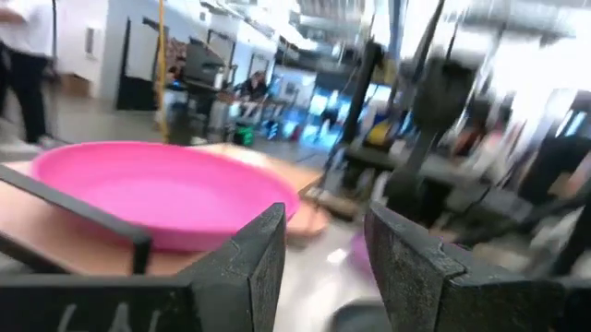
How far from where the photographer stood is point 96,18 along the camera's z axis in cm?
504.5

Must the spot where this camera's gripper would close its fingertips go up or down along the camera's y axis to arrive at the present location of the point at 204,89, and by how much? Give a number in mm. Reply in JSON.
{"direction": "up", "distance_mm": 1089}

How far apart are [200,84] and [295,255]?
12.808 feet

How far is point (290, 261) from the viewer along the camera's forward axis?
492 mm

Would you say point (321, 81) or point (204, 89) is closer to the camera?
point (204, 89)

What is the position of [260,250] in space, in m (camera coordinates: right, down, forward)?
(-0.009, 0.019, 0.071)

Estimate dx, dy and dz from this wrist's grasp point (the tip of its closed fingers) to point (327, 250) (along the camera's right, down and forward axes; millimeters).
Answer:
(46, 135, 458)

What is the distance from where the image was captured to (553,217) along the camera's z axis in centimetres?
62.1

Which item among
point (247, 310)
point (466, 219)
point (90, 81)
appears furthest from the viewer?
point (90, 81)

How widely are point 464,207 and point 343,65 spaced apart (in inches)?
186.42

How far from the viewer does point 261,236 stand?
79 mm

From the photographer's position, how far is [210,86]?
4043mm

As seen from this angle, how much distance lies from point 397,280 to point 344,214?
694 millimetres

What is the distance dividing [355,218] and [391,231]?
68.2 cm

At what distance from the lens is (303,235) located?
22.62 inches

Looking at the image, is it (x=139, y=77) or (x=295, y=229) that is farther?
(x=139, y=77)

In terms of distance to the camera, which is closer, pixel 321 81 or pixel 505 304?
pixel 505 304

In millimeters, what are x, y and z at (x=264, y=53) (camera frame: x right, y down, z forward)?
(-595, -2056, 5320)

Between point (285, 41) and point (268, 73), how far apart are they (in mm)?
634

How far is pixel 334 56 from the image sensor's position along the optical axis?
208.63 inches

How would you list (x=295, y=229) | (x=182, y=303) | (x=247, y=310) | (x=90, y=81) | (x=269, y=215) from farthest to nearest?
(x=90, y=81) → (x=295, y=229) → (x=269, y=215) → (x=247, y=310) → (x=182, y=303)

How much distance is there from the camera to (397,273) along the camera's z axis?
0.255 feet

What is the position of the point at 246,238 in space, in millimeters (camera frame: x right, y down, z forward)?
(-13, 18, 77)

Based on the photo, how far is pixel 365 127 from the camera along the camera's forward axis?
125.7 cm

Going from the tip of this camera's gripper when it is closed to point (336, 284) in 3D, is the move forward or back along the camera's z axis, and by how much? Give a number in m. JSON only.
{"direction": "forward", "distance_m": 0.354}

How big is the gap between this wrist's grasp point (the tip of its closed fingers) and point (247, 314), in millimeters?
54

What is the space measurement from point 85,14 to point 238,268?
6.664 m
